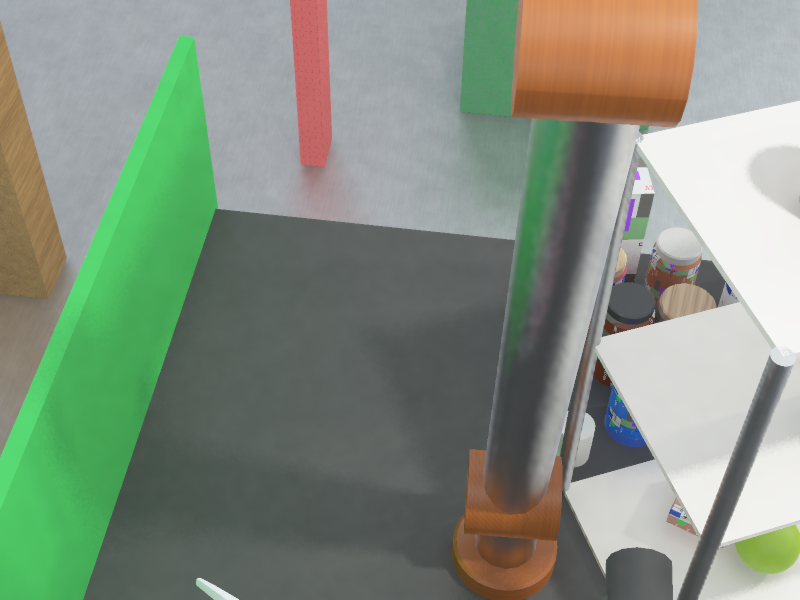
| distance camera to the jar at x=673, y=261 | 1.6 m. |
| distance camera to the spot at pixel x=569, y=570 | 1.4 m. |
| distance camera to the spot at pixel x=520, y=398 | 1.1 m. |
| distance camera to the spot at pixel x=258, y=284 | 1.7 m. |
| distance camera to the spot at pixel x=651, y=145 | 1.1 m. |
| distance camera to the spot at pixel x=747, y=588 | 1.4 m. |
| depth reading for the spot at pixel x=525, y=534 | 1.3 m. |
